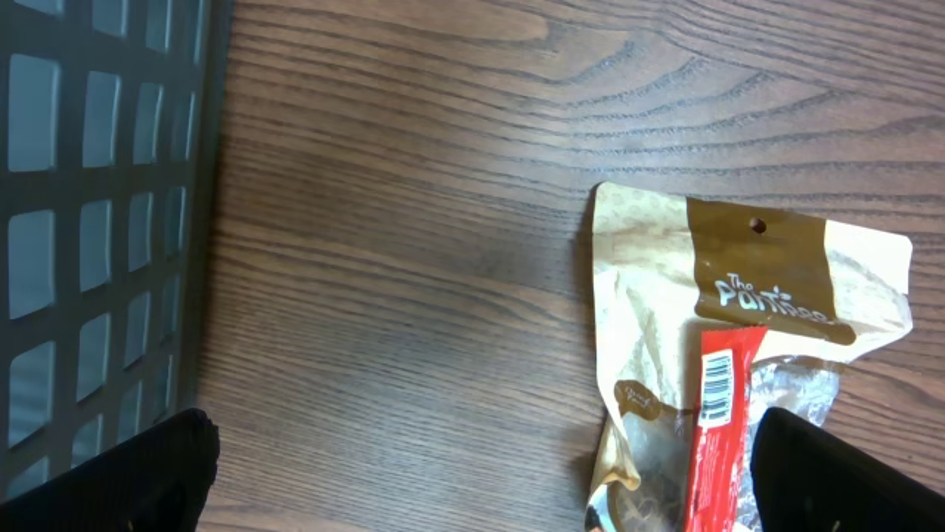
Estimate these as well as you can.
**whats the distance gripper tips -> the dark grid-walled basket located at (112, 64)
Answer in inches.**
5.7 inches

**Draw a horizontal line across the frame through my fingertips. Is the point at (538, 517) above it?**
No

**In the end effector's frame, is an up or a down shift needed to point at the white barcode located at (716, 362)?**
Down

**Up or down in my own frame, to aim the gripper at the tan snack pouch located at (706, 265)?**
Down

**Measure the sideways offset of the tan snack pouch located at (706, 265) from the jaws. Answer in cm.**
Right: 10.5 centimeters

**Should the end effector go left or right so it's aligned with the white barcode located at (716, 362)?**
Right

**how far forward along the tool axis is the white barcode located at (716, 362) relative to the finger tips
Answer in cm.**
9.4 centimeters

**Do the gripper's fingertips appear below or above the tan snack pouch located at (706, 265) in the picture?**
Below

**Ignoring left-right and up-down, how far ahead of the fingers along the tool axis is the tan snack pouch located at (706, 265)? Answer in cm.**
12.3 centimeters

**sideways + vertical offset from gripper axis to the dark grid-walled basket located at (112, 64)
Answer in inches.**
Left: 4.1 inches, up: 2.6 inches

